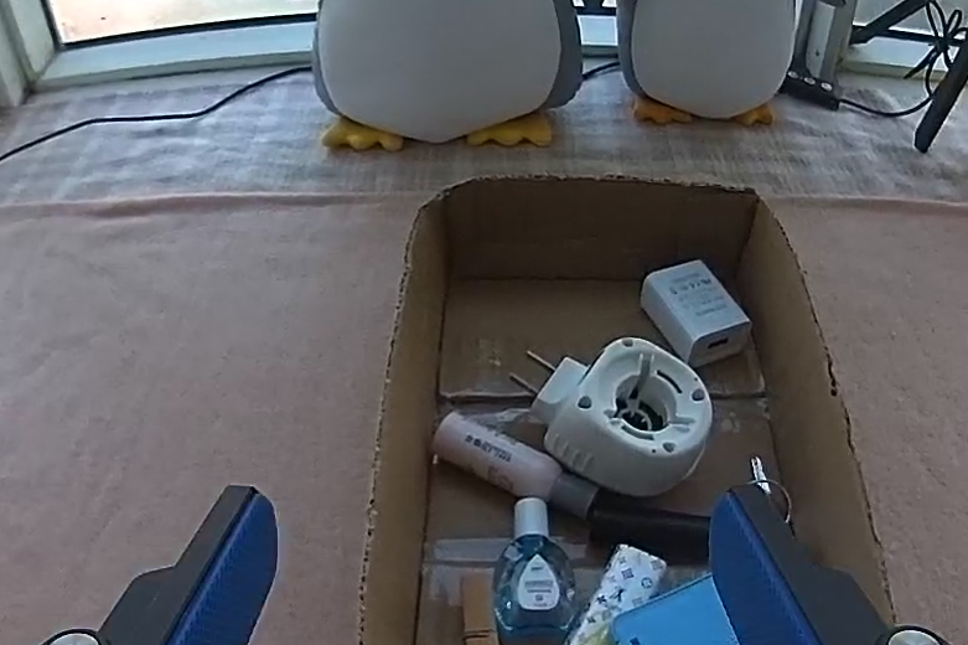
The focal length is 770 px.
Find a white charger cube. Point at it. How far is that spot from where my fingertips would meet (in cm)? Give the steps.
Where the fingertips would meet: pixel (494, 497), depth ~ 13.1 cm
White charger cube: pixel (693, 308), depth ~ 34.9 cm
Forward = object depth - fingertip depth = 34.9 - 13.1 = 21.8 cm
Right of the fingertips ~ 9.2 cm
Down from the fingertips ~ -3.0 cm
Total distance = sqrt(forward**2 + right**2 + down**2) = sqrt(21.8**2 + 9.2**2 + (-3.0)**2) = 23.9 cm
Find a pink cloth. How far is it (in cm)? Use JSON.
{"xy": [113, 364], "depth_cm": 36.9}
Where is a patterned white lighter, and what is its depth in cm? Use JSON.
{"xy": [590, 639], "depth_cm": 25.4}
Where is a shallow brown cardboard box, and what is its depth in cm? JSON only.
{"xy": [402, 340], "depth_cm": 30.3}
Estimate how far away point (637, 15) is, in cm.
47.7
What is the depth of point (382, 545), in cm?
24.8
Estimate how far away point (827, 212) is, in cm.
44.8
